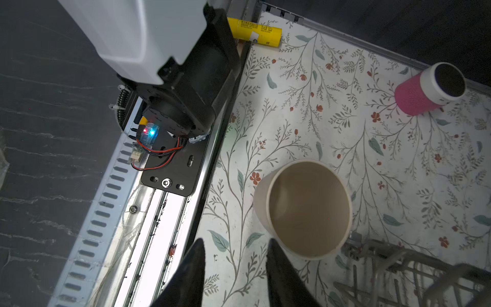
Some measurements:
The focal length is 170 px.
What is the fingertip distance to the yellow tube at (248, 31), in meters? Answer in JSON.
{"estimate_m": 0.298}
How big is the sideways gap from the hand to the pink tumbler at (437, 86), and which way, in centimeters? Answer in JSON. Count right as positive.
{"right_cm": 30.4}
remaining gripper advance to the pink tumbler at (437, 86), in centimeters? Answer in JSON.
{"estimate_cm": 20.4}
